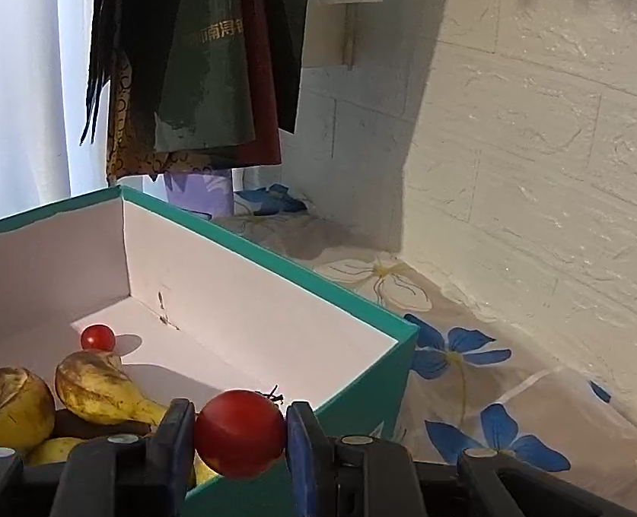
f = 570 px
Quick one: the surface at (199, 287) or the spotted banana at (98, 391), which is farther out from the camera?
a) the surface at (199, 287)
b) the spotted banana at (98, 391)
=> a
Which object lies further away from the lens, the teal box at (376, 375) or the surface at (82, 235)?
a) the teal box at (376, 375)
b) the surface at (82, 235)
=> b
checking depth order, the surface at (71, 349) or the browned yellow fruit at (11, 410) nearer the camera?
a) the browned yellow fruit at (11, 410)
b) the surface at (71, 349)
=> a
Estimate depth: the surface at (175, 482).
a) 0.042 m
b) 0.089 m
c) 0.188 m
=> b
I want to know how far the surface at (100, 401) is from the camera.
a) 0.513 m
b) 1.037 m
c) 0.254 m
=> c
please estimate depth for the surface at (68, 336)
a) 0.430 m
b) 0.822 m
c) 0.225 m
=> a
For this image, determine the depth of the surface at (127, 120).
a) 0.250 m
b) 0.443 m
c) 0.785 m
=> b
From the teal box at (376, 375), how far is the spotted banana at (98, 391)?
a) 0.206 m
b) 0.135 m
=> b
